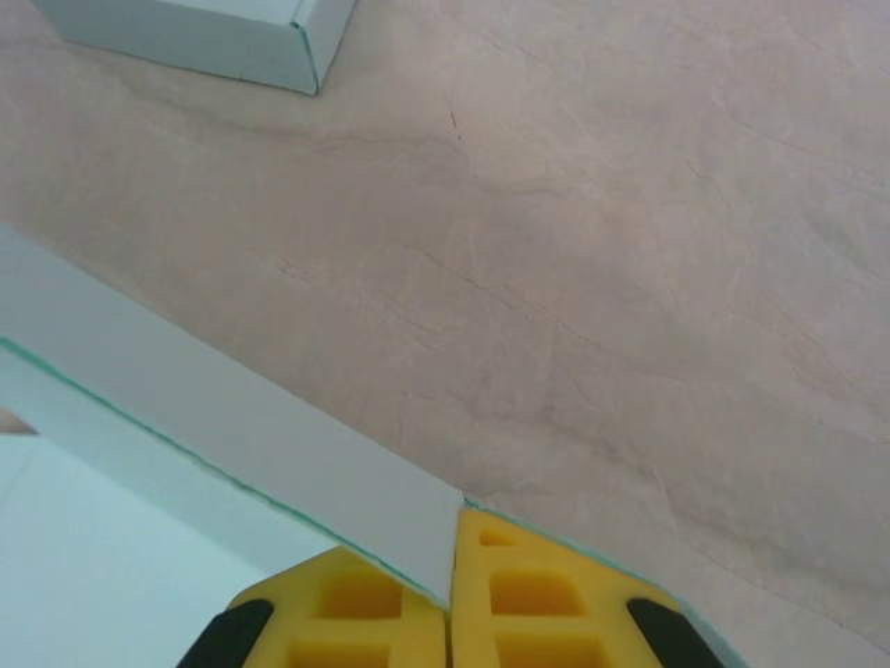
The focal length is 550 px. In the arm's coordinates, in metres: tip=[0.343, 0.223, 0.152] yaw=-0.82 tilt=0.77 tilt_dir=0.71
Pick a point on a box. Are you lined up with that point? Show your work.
Box: pixel (276, 42)
Spot straight below the gripper: (436, 526)
Gap right in the picture ≈ -0.073 m
Gap up in the picture ≈ 0.216 m
Picture right, in the arm's axes = (cos(yaw), sin(yaw)) = (cos(-0.82), sin(-0.82)) = (0.682, -0.731)
Picture up, in the arm's axes = (-sin(yaw), cos(yaw)) = (0.731, 0.682)
Move = gap right · picture right + gap up · picture up = -0.073 · (0.682, -0.731) + 0.216 · (0.731, 0.682) = (0.108, 0.201) m
New position = tip + move = (0.343, 0.223) + (0.108, 0.201) = (0.451, 0.424) m
Distance to move = √(0.108² + 0.201²) = 0.228 m
Lined up (within 0.02 m)? 0.228 ≥ 0.02, so no
